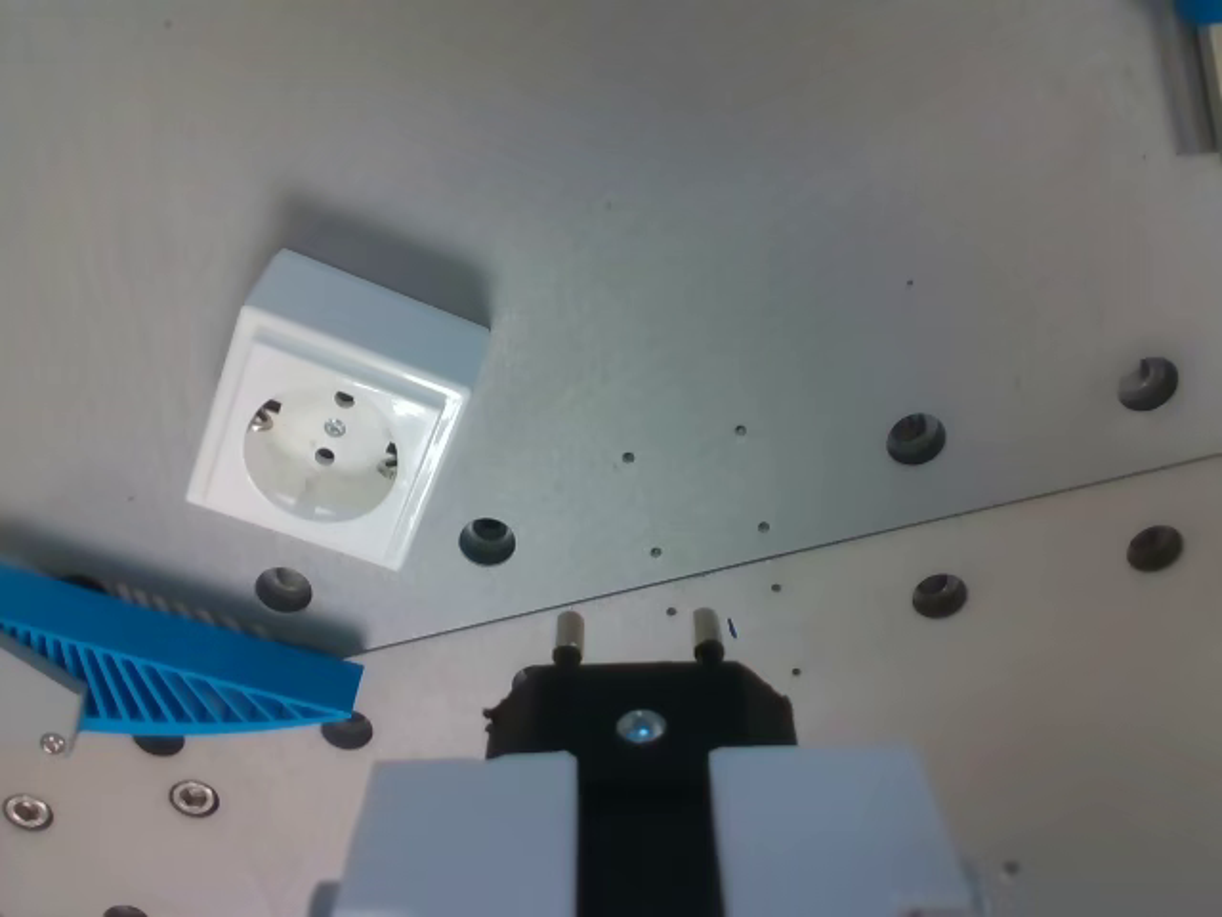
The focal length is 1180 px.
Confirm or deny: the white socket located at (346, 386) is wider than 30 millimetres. yes
